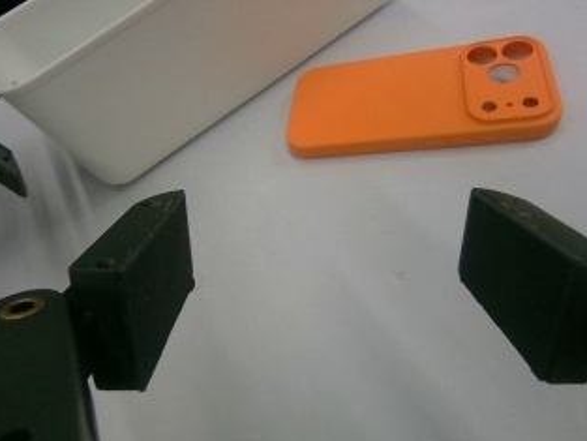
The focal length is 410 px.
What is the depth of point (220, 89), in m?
0.275
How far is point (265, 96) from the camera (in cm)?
30.0
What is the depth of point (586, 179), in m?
0.199
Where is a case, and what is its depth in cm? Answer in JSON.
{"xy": [426, 98], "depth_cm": 24.1}
